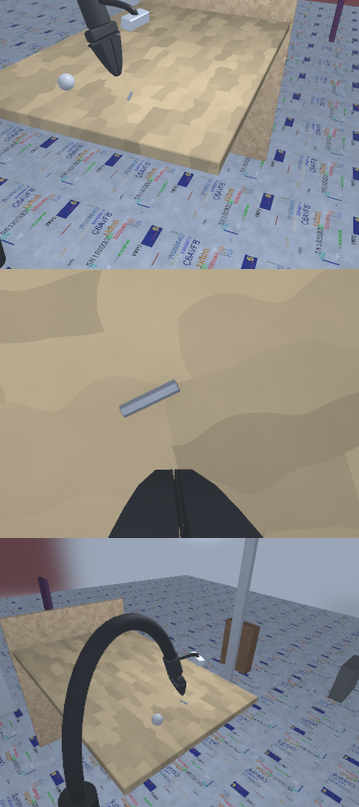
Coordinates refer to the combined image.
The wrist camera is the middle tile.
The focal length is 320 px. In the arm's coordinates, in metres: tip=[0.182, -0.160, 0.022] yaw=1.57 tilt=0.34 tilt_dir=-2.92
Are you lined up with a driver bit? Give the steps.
Driver bit: pixel (149, 398)
Where the gripper would land: (172, 436)
Gap right in the image ≈ -0.012 m
Gap up in the image ≈ 0.022 m
Image right, in the arm's axes = (cos(yaw), sin(yaw)) = (cos(1.57), sin(1.57)) = (0.001, 1.000)
Image up, in the arm's axes = (-sin(yaw), cos(yaw)) = (-1.000, 0.001)
Move = gap right * image right + gap up * image up = -0.012 * (0.001, 1.000) + 0.022 * (-1.000, 0.001) = (-0.022, -0.012) m
Goal = tip + move = (0.182, -0.160) + (-0.022, -0.012) = (0.160, -0.172) m
Length of the move = sqrt((-0.022)^2 + (-0.012)^2) = 0.025 m
Lined up (within 0.02 m)? 0.025 >= 0.02, so no
